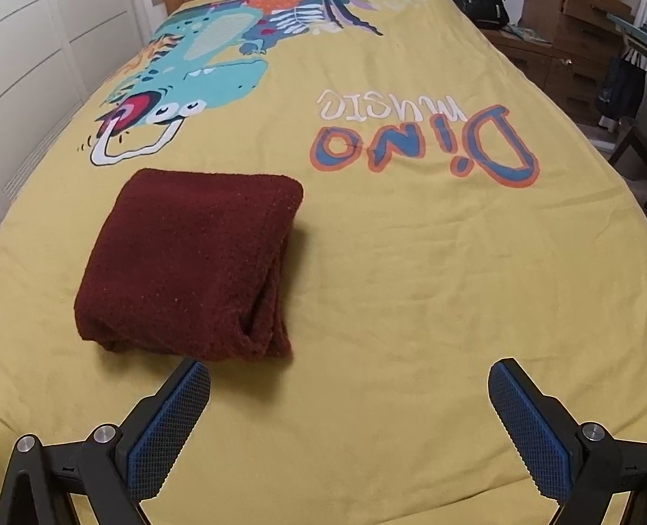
Comparing the bed cover @ (440,272) and pixel (541,85), the smaller distance from the camera belongs to the bed cover @ (440,272).
Pixel (362,403) is at a depth of 28.6 cm.
The bed cover @ (440,272) lies at a distance from pixel (541,85) of about 169.6 cm.
The real-world distance between pixel (524,171) and the folded garment @ (186,267) is approximately 48.2 cm.
Weighing pixel (524,171) against the folded garment @ (186,267) for camera distance, the nearer is the folded garment @ (186,267).
From the lens, pixel (379,177) is about 44.8 cm away.
As the crow flies, pixel (379,177) to pixel (368,204) is 5.5 cm.
